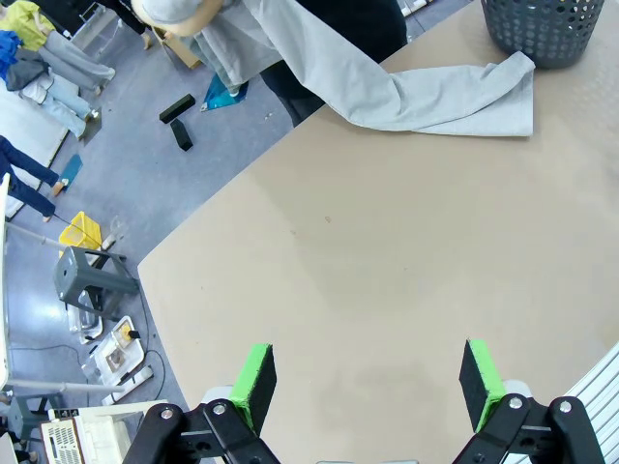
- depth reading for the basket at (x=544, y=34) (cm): 37.0
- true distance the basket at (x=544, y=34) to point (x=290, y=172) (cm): 47.0
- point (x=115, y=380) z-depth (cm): 158.5
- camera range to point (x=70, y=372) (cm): 180.3
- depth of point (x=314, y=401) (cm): 44.2
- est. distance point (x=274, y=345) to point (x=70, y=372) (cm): 213.8
